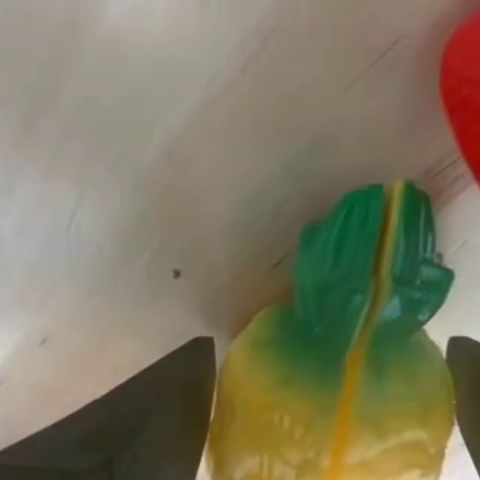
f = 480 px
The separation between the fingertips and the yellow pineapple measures 2 centimeters.
